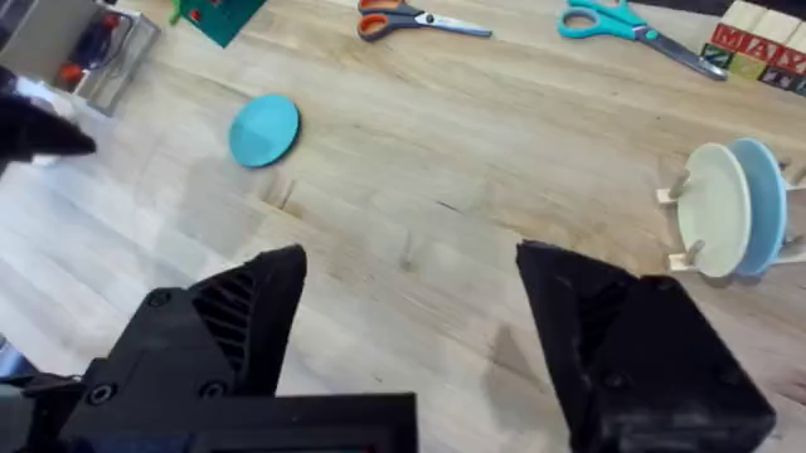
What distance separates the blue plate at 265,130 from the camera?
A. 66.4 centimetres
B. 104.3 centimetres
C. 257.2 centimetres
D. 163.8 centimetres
A
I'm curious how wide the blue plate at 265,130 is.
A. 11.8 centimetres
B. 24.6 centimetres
A
